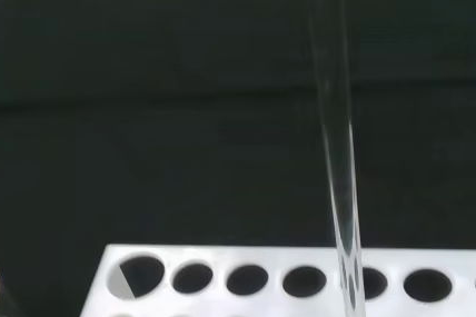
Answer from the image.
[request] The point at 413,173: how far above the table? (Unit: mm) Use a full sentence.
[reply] The point at 413,173 is 0 millimeters above the table.
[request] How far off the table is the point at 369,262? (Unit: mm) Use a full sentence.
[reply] The point at 369,262 is 83 millimeters above the table.
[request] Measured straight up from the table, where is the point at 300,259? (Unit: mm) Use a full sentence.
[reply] The point at 300,259 is 85 millimeters above the table.
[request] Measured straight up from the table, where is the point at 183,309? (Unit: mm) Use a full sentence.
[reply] Measured up from the table, the point at 183,309 is at 86 millimeters.
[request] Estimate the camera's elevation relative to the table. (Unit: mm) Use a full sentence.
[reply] The lens's height over the table is 355 millimeters.
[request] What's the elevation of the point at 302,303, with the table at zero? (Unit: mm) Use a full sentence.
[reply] Relative to the table, the height of the point at 302,303 is 86 millimeters.
